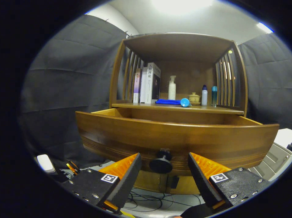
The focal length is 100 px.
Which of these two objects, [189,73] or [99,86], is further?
[99,86]

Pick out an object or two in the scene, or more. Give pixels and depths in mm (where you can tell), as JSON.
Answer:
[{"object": "small lidded pot", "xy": [194, 99], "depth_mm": 493}, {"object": "white spray bottle", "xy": [172, 88], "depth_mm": 551}, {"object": "wooden drawer", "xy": [176, 136]}, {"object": "dark round knob", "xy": [161, 164]}, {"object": "countertop", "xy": [224, 110], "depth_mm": 257}, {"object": "grey appliance", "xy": [282, 151]}]

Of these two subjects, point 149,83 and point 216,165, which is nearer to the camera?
point 216,165

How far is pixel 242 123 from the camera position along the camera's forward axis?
0.663 feet

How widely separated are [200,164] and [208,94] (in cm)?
61.8

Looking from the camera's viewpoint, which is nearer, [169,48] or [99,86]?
[169,48]

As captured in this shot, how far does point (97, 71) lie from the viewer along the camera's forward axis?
0.939m

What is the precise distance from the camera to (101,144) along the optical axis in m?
0.228

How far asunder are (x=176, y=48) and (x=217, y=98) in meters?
0.423

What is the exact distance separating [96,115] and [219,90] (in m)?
0.659

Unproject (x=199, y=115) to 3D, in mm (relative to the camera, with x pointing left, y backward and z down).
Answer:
(-232, -386, 33)

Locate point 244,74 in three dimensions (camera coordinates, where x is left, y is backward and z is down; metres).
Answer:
(-0.339, -0.202, -0.155)

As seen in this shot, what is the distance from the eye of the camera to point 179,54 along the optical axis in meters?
0.516

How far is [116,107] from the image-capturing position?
1.389 ft

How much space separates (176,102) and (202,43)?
15.74 inches

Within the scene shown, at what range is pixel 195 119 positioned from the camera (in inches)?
15.59

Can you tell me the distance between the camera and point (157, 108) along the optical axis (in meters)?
0.341

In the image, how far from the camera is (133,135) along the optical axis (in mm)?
179
